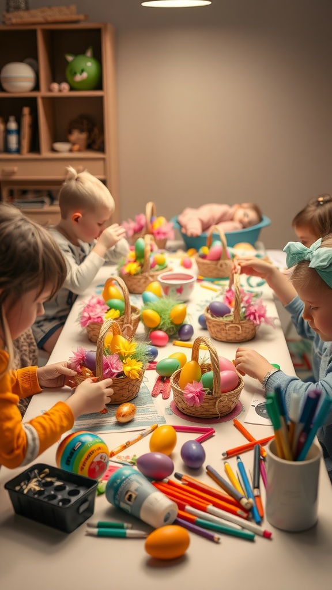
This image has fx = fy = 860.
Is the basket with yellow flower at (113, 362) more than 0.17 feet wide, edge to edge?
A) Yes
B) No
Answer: A
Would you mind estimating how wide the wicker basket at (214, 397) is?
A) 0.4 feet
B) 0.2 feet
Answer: A
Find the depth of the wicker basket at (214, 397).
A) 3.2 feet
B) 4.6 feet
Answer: B
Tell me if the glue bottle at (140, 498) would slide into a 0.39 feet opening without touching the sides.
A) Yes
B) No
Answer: A
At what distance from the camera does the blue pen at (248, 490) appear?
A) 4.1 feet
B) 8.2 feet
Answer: A
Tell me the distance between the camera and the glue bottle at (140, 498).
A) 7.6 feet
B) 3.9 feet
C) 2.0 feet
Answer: B
